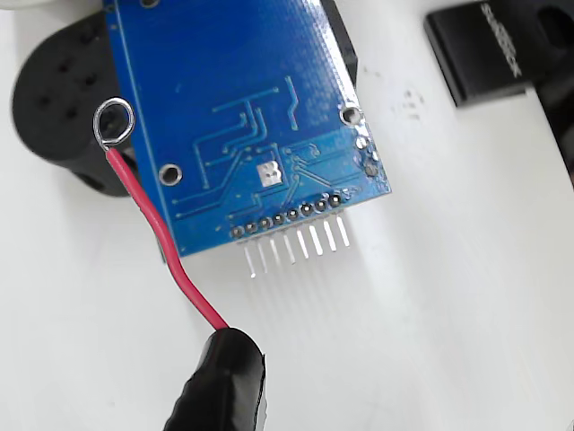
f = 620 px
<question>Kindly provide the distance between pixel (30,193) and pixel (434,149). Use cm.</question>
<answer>Approx. 22.1 cm.</answer>
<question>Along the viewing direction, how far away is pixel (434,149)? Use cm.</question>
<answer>Approx. 30.4 cm.</answer>
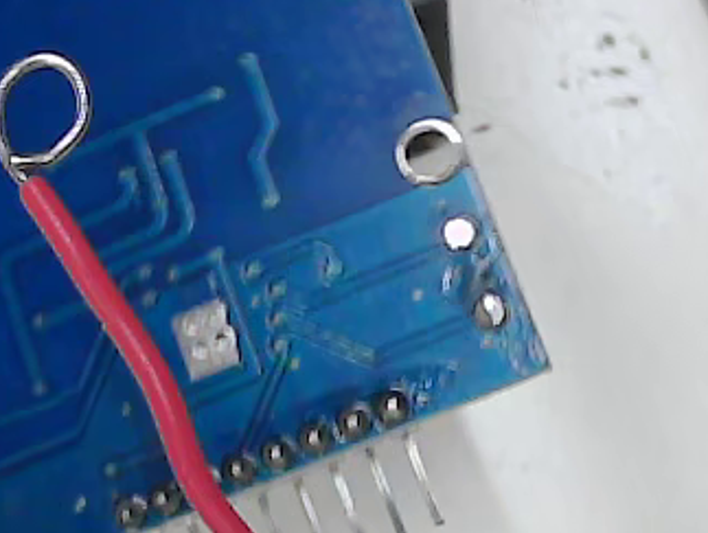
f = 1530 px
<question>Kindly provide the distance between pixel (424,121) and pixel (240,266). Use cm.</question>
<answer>Approx. 2.9 cm.</answer>
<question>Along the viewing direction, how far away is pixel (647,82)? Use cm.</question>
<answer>Approx. 27.9 cm.</answer>
